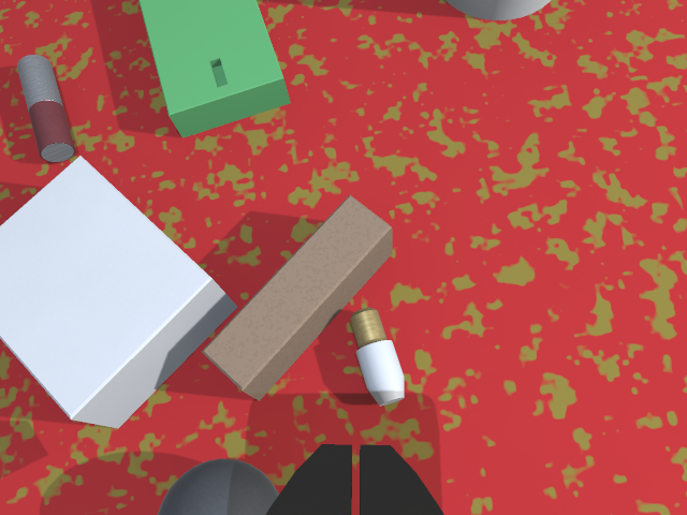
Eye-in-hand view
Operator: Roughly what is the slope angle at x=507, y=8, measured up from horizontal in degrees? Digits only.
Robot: 82
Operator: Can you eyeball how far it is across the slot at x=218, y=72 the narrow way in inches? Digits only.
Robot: 0.2
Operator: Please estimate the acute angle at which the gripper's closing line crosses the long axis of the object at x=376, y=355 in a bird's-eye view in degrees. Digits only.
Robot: 72
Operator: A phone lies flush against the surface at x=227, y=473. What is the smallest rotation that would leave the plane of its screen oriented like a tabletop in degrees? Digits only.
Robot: 53
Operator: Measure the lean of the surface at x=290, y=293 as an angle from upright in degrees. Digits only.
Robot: 90
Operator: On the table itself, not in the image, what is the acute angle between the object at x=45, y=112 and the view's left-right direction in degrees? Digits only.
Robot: 68
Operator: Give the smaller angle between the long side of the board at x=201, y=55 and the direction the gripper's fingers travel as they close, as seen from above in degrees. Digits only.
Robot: 71
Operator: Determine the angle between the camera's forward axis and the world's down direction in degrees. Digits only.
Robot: 21
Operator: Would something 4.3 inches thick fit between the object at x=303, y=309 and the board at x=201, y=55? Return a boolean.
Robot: False
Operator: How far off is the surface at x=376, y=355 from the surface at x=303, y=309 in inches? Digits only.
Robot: 1.2
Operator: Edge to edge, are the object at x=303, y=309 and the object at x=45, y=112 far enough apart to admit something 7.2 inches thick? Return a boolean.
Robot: False
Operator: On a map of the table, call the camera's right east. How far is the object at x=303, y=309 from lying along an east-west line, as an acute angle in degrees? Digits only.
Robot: 48
